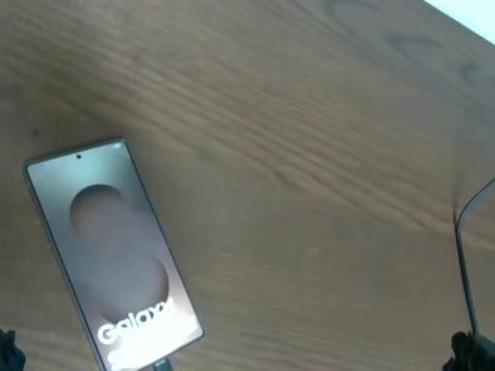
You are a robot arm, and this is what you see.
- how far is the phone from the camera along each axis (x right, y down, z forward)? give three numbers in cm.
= (-8.9, 6.1, 34.1)
